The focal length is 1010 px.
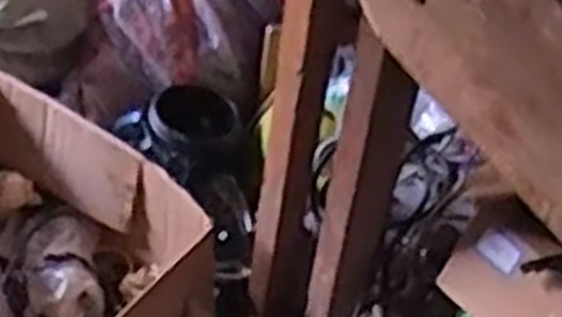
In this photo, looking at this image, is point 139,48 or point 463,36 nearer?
point 463,36

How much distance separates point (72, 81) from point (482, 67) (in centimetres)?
91.8

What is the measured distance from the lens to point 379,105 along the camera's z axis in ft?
2.735

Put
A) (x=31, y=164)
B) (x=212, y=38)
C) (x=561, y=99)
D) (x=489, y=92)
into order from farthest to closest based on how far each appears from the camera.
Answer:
(x=212, y=38), (x=31, y=164), (x=489, y=92), (x=561, y=99)

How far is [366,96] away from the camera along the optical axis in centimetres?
82.5

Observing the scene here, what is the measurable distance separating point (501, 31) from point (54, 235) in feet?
2.436

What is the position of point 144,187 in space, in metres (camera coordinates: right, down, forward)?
(-0.151, 0.033, 1.126)

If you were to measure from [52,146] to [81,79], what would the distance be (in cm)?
27.4

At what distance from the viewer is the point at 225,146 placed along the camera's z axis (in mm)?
1319

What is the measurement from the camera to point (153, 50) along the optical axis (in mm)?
1327

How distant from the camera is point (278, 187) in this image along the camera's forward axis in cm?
105.6

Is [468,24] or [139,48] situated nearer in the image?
[468,24]

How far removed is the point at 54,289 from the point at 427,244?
419 millimetres

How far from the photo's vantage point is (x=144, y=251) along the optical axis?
1.208m

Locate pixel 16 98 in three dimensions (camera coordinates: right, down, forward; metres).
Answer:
(-0.303, -0.068, 1.178)

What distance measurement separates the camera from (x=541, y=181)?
0.593m

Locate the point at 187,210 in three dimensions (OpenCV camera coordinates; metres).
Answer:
(-0.104, 0.057, 1.118)

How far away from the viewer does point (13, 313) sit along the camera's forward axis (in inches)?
43.93

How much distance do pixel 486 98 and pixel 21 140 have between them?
739mm

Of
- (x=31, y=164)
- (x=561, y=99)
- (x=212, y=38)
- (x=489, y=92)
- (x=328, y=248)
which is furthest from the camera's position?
(x=212, y=38)

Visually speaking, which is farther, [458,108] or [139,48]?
[139,48]

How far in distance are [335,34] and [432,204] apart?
0.778 feet

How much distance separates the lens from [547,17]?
555mm
